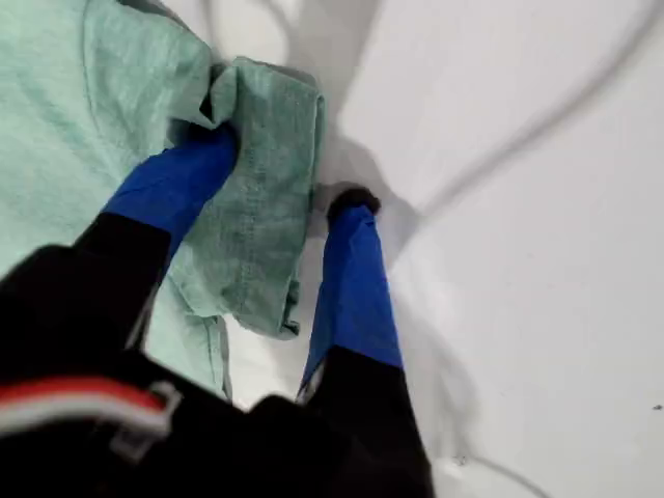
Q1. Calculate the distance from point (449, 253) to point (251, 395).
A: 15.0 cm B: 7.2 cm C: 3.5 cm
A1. A

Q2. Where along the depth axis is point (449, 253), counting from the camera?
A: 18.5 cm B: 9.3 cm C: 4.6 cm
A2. A

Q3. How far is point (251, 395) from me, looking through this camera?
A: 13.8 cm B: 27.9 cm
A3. B

